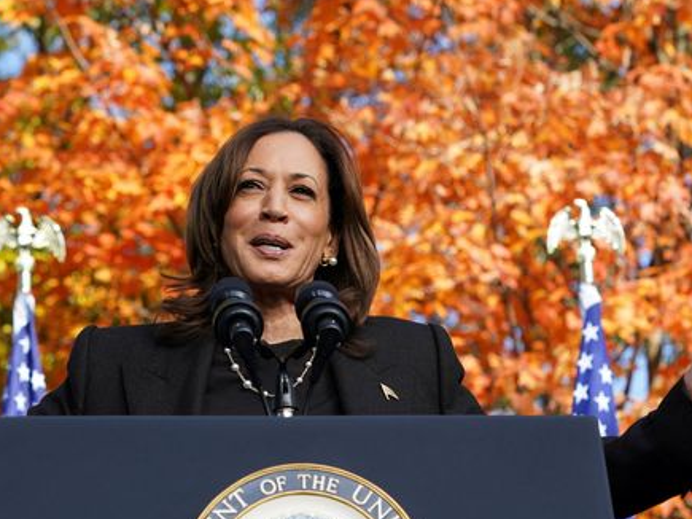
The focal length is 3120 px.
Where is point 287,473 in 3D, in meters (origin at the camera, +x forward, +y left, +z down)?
(4.14, 0.08, 0.28)

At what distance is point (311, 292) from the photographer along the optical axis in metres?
5.20

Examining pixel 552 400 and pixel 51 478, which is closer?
pixel 51 478

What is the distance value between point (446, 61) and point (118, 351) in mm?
12619

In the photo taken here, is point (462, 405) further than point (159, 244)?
No

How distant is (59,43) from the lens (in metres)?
29.3

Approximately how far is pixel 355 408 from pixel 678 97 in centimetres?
1355

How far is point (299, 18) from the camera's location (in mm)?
26301

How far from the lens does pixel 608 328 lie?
57.9 feet

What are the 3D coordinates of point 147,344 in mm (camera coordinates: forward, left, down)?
(6218, 397, 170)

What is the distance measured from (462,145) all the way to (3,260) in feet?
19.5

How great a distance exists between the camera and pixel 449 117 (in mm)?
18416

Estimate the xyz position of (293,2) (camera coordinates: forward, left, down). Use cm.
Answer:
(2405, 40, -198)

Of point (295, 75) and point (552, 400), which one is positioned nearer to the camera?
point (552, 400)

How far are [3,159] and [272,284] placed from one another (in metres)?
13.9

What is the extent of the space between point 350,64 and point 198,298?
45.5 feet

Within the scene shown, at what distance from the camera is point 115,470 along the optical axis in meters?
4.25

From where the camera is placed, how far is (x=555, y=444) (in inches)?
171

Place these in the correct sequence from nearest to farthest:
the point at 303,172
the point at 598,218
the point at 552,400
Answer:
the point at 303,172 < the point at 598,218 < the point at 552,400

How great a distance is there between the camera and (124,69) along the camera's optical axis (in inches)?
738

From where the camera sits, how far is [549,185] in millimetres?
17992

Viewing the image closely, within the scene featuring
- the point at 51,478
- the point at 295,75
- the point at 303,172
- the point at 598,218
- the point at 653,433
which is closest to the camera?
the point at 51,478

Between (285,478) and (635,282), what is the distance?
13.8 m
